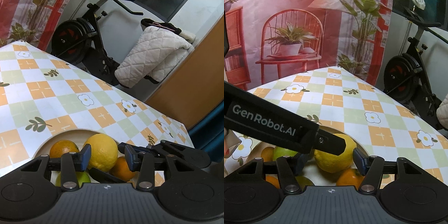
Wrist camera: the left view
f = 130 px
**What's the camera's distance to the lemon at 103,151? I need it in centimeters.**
16.3 centimeters

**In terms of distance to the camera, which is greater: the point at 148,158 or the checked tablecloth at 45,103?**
The checked tablecloth at 45,103

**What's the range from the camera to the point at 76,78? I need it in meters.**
0.360 meters

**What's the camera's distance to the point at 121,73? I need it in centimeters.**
80.3 centimeters

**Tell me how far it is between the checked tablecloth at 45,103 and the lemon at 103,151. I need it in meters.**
0.160 meters

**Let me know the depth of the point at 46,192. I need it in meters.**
0.047 meters

